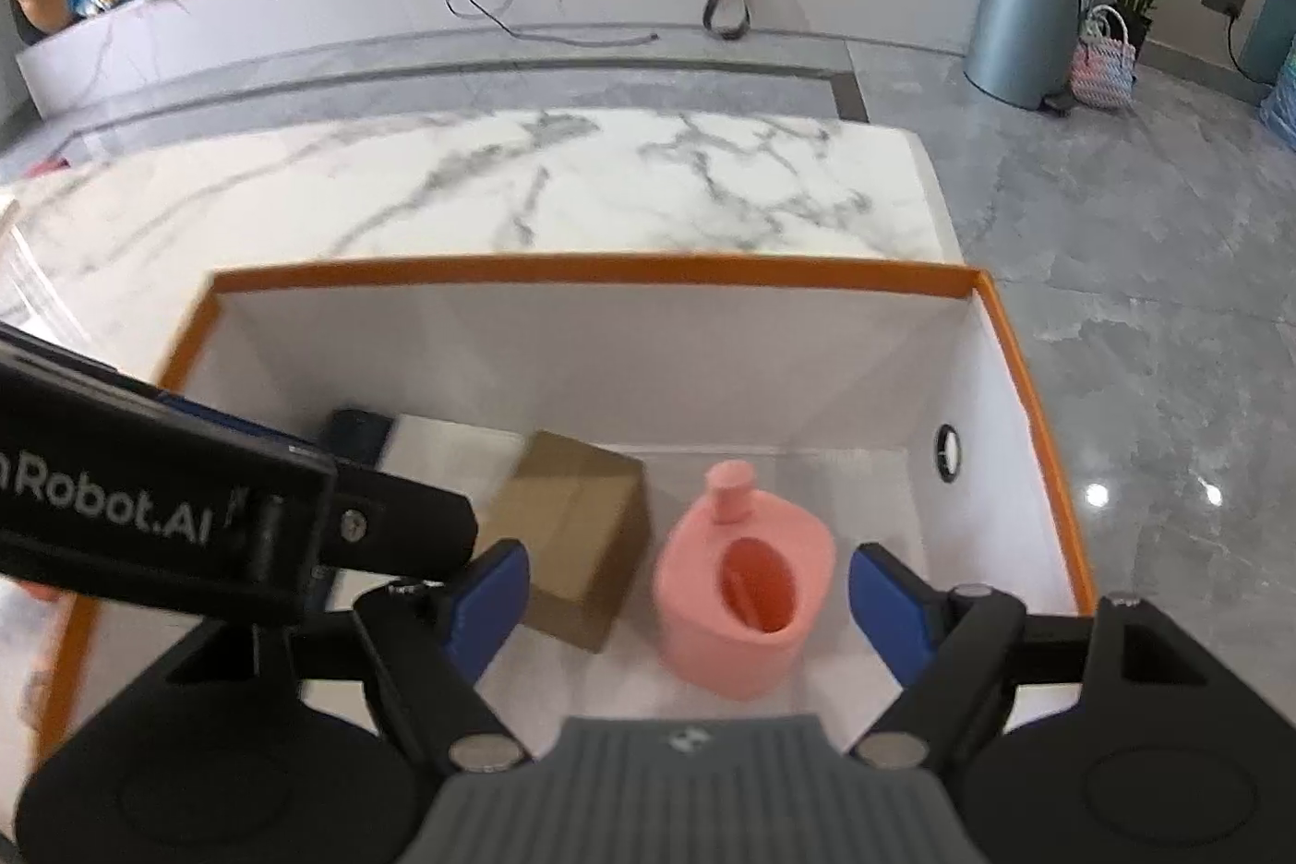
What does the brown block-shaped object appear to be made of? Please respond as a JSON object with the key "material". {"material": "cardboard"}
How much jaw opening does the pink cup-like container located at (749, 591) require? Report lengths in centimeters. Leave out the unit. 5
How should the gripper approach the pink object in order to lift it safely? The gripper should be centred over the pink object and its fingers closed gently on the opposite outer sides.
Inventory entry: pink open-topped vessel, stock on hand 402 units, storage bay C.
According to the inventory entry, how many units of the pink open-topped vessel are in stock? The inventory entry records 402 units in stock.
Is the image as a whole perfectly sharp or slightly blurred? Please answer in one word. Blurred
